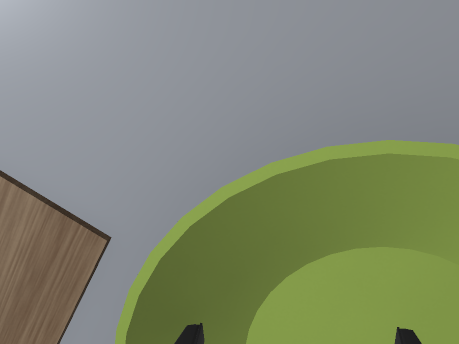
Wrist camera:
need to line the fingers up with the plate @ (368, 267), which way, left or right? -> Going by the photo, right.
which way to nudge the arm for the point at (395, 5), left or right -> Pretty sure it's right.
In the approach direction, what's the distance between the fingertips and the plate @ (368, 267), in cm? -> I'd say 1.2 cm.
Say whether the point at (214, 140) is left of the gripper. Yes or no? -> yes
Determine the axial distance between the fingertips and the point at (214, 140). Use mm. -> Close to 28 mm.
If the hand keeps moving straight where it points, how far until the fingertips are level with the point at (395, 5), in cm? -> Around 2.9 cm forward.
